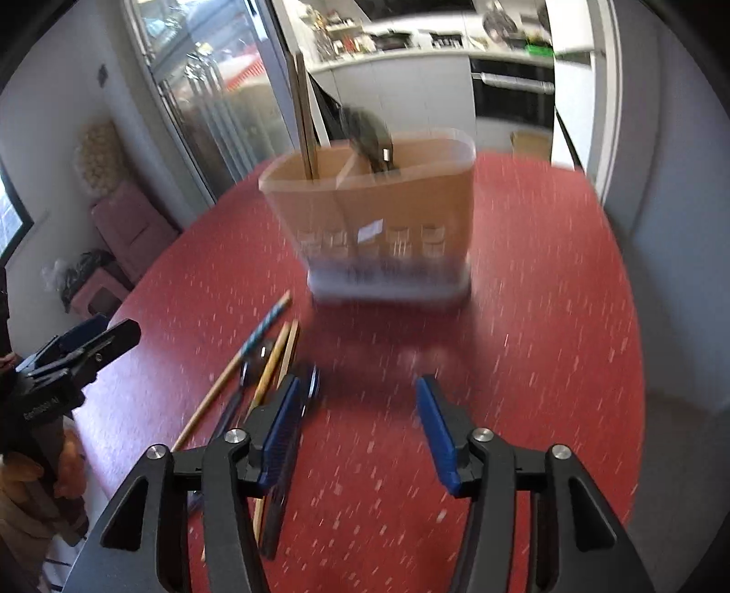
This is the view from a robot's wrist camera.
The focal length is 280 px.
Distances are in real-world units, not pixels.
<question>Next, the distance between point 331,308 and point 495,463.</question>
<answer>Point 495,463 lies at a distance from point 331,308 of about 23 centimetres.</answer>
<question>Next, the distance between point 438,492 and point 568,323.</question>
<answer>Point 568,323 lies at a distance from point 438,492 of about 18 centimetres.</answer>
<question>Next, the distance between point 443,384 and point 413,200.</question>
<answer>Point 413,200 lies at a distance from point 443,384 of about 13 centimetres.</answer>
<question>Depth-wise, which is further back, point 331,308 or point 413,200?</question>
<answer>When point 331,308 and point 413,200 are compared by camera distance, the farther is point 331,308.</answer>
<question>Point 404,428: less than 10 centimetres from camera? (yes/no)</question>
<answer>no</answer>
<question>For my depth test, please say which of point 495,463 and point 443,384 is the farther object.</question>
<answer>When point 495,463 and point 443,384 are compared by camera distance, the farther is point 443,384.</answer>
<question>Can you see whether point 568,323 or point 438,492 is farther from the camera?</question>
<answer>Ranking point 568,323 and point 438,492 by depth, the farther comes out as point 568,323.</answer>
